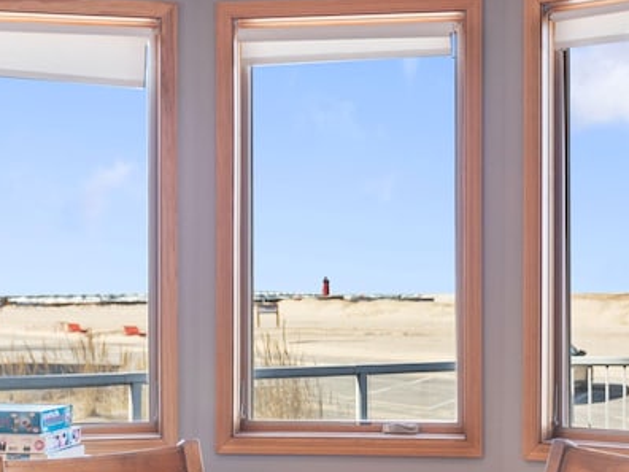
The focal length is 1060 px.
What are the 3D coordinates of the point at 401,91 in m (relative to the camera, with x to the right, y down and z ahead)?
(0.30, -0.50, 3.69)

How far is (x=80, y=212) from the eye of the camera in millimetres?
3719

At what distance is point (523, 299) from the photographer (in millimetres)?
3468

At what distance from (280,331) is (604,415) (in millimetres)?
1138

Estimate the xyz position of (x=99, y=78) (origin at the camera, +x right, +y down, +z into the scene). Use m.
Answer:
(-0.74, -0.54, 3.69)

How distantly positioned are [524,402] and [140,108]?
1.65 m

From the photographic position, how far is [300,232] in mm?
3747

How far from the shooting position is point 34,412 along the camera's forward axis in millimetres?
3124

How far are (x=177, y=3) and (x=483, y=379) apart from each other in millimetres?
1644

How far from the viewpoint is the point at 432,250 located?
3661 millimetres

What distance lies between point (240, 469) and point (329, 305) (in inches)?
25.0

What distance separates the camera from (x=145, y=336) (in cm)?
371

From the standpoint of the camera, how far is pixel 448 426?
3591 mm

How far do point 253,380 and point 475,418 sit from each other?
2.58ft

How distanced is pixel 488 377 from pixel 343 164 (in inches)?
35.1

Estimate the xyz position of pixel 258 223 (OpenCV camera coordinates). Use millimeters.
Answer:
(-197, -45, 3746)

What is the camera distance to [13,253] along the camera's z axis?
3688mm

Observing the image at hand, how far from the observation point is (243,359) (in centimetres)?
371
